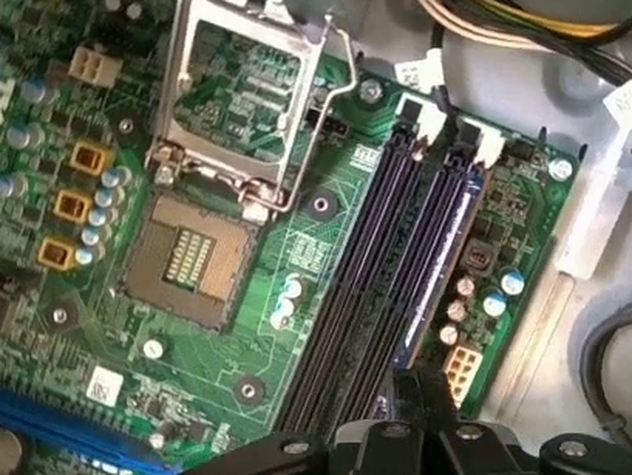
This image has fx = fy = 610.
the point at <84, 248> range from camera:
224 millimetres
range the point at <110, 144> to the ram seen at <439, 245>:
122 millimetres
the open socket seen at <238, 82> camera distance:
216 millimetres
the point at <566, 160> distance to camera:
207 millimetres
